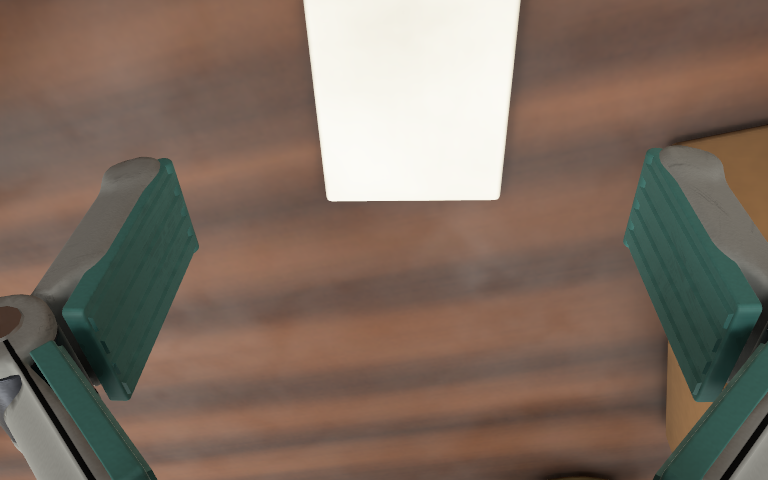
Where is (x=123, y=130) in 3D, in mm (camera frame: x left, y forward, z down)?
(86, 207, -36)

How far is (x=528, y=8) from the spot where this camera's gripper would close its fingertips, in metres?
0.078

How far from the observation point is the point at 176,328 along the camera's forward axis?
0.889 ft

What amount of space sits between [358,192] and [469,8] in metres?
0.071

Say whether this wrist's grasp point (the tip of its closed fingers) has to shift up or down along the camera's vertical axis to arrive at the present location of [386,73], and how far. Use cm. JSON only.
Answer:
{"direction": "up", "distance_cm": 4.0}

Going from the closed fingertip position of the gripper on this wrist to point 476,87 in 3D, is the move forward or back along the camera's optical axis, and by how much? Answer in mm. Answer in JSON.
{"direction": "forward", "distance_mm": 51}

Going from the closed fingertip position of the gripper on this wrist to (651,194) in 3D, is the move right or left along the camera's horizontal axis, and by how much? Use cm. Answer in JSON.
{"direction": "right", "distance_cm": 4.8}

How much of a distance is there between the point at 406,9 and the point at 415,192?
6.2 centimetres

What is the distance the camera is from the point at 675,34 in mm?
180

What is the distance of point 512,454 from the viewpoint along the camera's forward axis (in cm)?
32.7

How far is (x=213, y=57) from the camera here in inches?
7.45

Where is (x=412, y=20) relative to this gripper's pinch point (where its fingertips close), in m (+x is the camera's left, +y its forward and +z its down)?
(-0.003, 0.039, -0.052)

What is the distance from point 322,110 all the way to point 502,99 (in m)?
0.055

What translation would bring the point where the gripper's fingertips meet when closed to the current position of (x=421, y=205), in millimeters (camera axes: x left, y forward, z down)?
(-9, 87, -3)

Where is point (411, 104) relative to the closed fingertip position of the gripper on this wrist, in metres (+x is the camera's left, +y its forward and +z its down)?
(-0.004, 0.056, -0.032)

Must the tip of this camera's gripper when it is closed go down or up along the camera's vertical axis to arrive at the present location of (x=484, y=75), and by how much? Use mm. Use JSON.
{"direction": "up", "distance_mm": 39}

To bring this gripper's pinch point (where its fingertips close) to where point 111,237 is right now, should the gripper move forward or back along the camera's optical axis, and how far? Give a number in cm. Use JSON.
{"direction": "back", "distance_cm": 2.5}

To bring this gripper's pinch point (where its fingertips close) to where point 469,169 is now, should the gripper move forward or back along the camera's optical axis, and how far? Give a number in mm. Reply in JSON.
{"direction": "forward", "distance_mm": 70}

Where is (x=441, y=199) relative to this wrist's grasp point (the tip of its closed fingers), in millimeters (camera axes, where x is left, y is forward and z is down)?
(-15, 79, -5)

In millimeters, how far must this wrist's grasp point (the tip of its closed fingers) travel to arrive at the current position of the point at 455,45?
65
